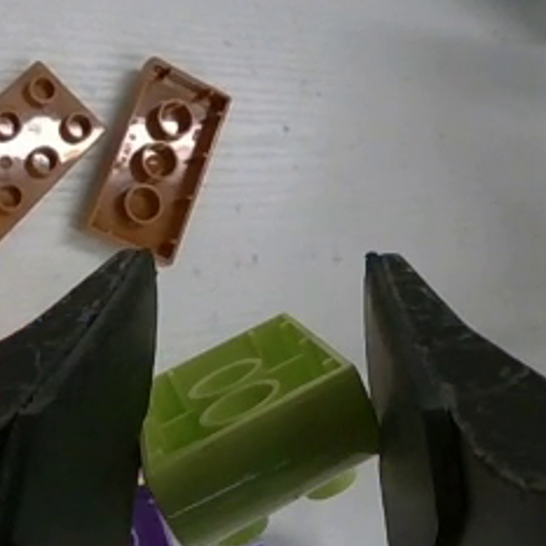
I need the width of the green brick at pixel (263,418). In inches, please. Probably around 1.3 inches.
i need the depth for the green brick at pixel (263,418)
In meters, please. That's 0.127 meters.
